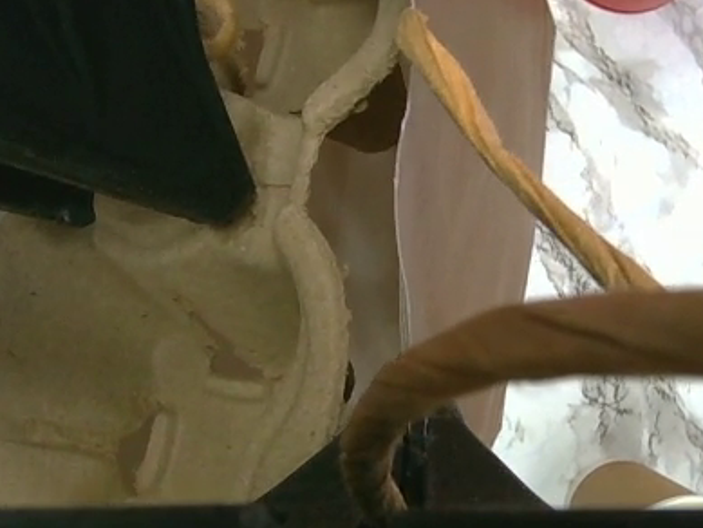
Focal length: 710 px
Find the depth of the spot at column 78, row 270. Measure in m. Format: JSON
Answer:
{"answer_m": 0.163}
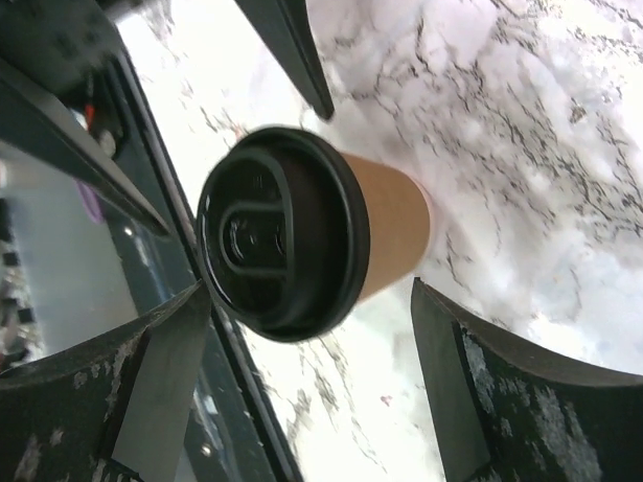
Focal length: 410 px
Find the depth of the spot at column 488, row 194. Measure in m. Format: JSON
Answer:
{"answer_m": 0.201}
